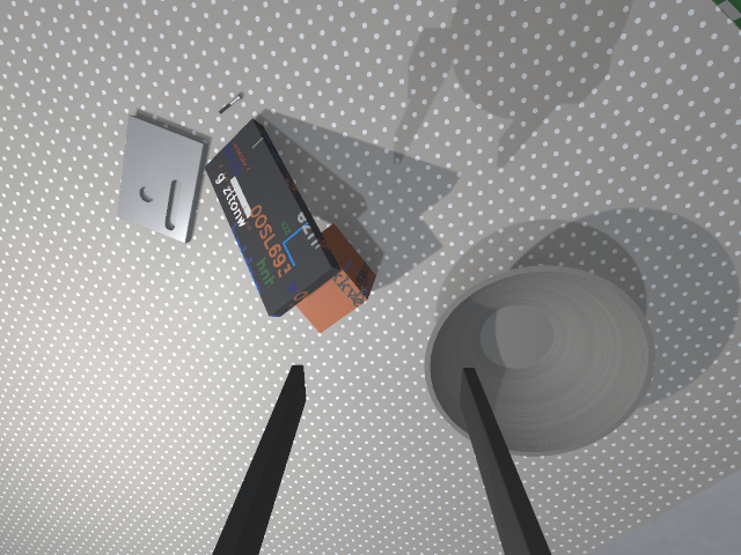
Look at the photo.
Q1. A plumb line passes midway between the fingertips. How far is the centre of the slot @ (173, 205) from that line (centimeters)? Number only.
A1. 23.4

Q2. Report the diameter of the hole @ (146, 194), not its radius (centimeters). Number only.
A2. 1.5

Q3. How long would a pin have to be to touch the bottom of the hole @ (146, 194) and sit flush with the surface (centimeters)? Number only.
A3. 0.5

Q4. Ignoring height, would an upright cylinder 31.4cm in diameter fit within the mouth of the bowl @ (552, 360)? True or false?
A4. false

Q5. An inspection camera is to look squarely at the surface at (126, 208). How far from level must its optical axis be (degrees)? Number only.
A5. 90

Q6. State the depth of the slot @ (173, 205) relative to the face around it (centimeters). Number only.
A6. 0.7

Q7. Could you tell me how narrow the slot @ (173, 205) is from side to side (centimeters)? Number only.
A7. 1.1

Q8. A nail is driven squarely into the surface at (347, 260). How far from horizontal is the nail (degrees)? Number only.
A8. 0

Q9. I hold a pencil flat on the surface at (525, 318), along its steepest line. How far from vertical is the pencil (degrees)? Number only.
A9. 90

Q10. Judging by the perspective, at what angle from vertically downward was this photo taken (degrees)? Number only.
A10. 20

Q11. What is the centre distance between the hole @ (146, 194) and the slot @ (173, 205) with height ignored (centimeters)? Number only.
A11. 2.8

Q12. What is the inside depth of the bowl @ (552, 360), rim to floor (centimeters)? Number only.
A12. 5.8

